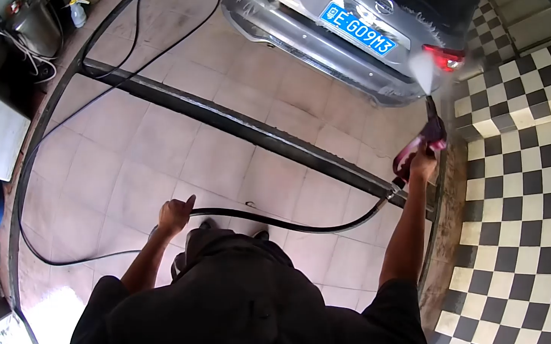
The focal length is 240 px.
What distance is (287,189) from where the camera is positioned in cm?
150.7

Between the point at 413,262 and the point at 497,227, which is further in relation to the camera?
the point at 497,227

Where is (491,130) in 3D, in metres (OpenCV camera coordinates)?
(2.475, -0.495, 1.814)

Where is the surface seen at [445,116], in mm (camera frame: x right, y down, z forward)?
(1937, -657, 2123)

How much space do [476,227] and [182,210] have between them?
2.91 metres

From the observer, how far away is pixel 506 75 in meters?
1.45

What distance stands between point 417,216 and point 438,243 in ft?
6.86

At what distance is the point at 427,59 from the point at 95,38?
2.16 meters

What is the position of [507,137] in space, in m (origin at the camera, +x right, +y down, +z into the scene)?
(2.622, -0.410, 1.652)

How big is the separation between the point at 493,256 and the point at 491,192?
734 millimetres

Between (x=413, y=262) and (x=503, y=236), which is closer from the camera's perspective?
(x=413, y=262)

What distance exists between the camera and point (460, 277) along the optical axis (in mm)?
1822

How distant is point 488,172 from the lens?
1880 millimetres

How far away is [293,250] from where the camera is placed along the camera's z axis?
1.51 metres

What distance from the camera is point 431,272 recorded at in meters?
1.84

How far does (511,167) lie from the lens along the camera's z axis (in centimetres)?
161.9

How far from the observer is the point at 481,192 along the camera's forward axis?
1.92 m

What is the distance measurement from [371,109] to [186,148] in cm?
147.5

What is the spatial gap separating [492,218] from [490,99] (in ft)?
4.49

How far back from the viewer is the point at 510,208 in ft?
5.08
